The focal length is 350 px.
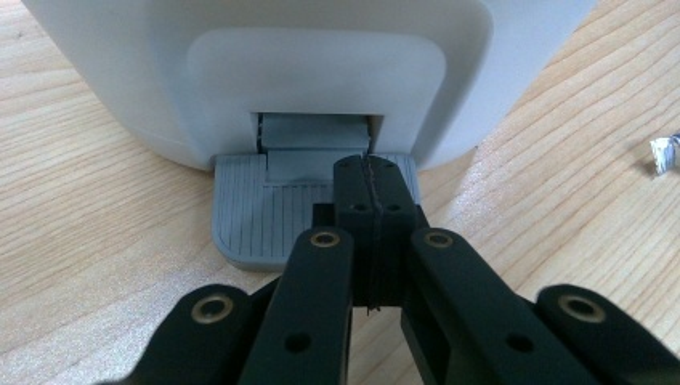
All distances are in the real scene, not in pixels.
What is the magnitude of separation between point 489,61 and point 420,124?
31mm

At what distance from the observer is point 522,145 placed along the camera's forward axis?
0.15 metres

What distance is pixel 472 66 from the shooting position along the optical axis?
85 mm

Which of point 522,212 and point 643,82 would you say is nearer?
point 522,212

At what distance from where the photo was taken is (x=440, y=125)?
0.351 feet

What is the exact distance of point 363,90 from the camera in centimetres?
9.7

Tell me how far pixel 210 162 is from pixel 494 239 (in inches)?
4.10

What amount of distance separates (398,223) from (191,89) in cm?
6.4

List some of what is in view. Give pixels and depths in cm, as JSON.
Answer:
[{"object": "ridged grey plastic pedal", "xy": [265, 217], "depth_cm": 11.2}]

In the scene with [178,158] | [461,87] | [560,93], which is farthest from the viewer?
[560,93]

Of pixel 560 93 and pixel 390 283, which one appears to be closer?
pixel 390 283

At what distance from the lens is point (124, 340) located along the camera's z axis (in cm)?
9.9

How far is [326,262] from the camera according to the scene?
68 mm

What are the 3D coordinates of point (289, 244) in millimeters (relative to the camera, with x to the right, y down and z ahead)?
(-15, 16, 106)

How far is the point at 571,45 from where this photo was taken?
0.609 feet

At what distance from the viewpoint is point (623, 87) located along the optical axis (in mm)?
172

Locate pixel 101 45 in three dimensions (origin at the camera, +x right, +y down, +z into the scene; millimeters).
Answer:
(-53, -33, 77)

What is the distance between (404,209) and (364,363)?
1.97 inches
